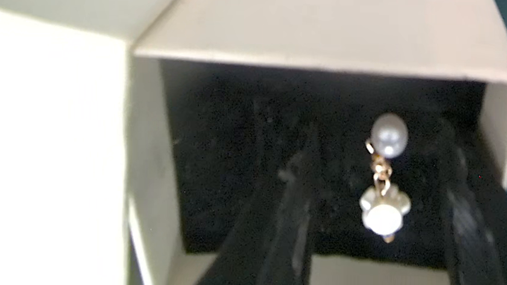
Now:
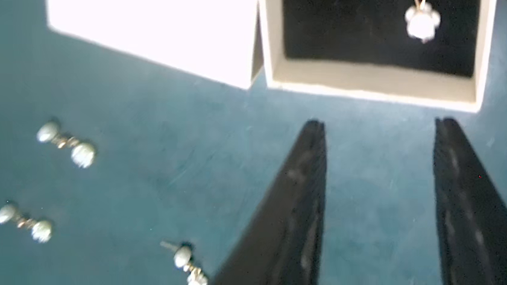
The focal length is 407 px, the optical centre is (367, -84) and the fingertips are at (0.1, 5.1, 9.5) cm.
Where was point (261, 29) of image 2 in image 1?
[138, 247]
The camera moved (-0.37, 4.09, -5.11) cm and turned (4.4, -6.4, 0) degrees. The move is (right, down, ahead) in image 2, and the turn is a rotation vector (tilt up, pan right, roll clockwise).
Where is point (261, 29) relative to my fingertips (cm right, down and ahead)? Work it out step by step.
Match in image 1: (138, 247)
Lens distortion: small
With the camera's turn undone = (138, 247) rotated by (-4.4, 6.4, 0) degrees = (182, 281)
Disparity in y = 281 - 29 = 252 px
Pixels from centre = 281 - (-84) = 365 px
Depth = (focal length * move down - pixels from centre * move ahead) / disparity = (407 * 4.09 - 365 * (-5.11)) / 252 = (1664.63 - (-1865.15)) / 252 = 3529.78 / 252 = 14.0 cm
Right of the camera ≈ -3.7 cm
Down from the camera ≈ 3.6 cm
Offset = (right, down, depth) - fingertips = (-3.7, 3.6, 14.0) - (0.1, 5.1, 9.5) = (-3.8, -1.5, 4.5) cm
Between the fingers? no
